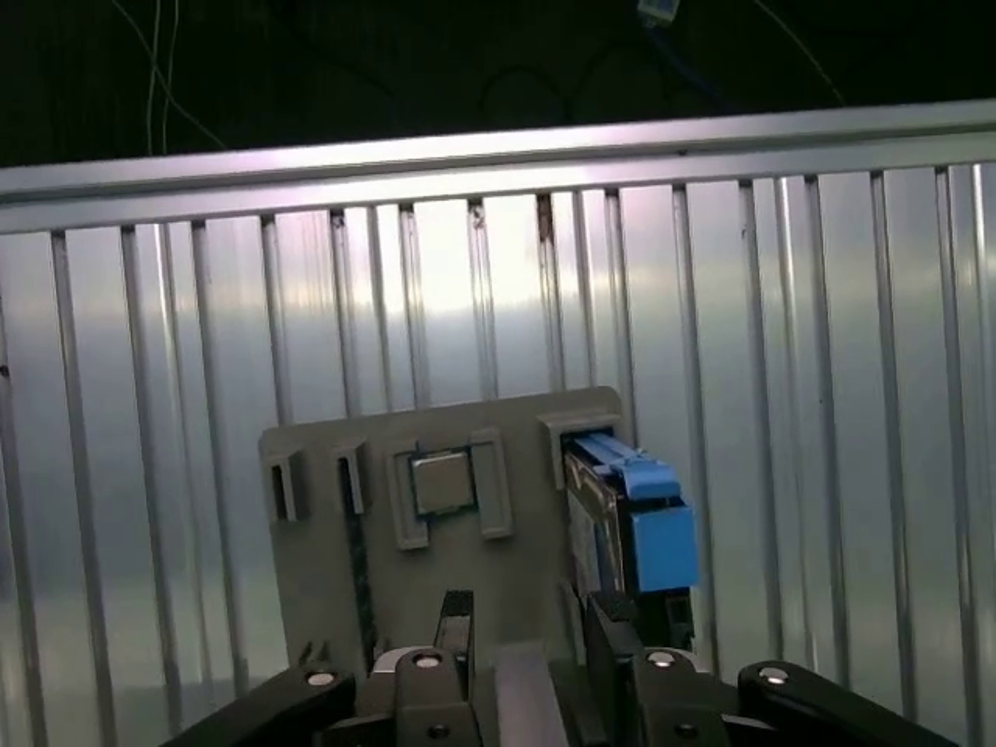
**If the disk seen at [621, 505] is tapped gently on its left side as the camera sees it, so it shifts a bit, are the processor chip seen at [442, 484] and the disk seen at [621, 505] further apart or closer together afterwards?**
further apart

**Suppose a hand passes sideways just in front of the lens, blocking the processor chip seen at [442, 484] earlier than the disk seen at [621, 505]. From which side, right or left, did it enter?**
left

